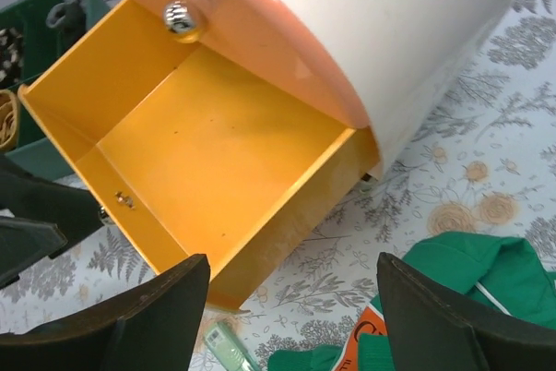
> If an object sitting exactly at the photo's centre swapped places with the green cloth at (467, 262), which way would that object move, right or left?
right
> If this photo were printed across a two-page spread, which page would the green cloth at (467, 262) be on, left or right?
right
